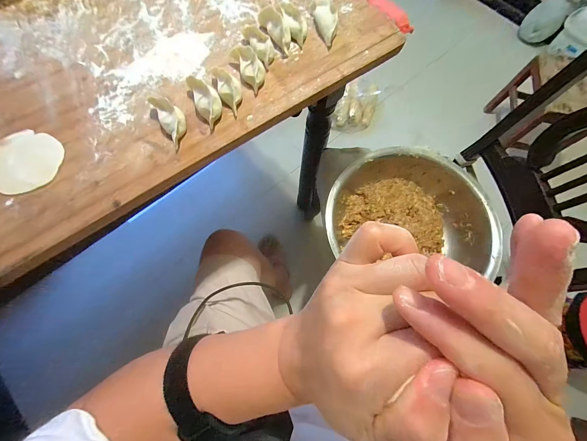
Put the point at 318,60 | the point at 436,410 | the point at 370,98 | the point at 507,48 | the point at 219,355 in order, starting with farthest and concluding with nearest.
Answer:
the point at 507,48, the point at 370,98, the point at 318,60, the point at 219,355, the point at 436,410

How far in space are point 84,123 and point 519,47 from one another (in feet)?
6.935

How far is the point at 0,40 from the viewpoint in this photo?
34.7cm

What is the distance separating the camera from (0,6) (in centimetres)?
36.5

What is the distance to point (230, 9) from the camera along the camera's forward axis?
386 mm

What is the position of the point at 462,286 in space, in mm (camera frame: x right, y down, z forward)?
(61, 24, 96)

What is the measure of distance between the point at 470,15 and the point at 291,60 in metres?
1.863

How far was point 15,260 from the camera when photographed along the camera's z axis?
0.255 meters

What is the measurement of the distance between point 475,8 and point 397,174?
64.06 inches

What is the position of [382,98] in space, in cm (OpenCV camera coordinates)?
(45.3, -61.9, 135.0)

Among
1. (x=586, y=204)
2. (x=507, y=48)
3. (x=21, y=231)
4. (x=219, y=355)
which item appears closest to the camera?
(x=219, y=355)

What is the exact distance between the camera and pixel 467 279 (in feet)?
0.318

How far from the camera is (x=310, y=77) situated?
35.2cm

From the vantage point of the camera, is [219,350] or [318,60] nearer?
[219,350]

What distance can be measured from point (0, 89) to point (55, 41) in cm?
9.5

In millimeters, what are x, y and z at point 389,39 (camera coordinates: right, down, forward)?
(139, -260, 382)

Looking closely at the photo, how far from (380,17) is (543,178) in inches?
18.83

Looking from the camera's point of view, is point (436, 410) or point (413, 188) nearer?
point (436, 410)

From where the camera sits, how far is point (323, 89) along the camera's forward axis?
1.133 feet

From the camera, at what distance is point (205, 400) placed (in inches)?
7.45

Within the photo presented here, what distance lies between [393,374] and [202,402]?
14.7 cm

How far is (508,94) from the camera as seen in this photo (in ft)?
3.954

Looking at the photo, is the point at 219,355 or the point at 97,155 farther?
the point at 97,155
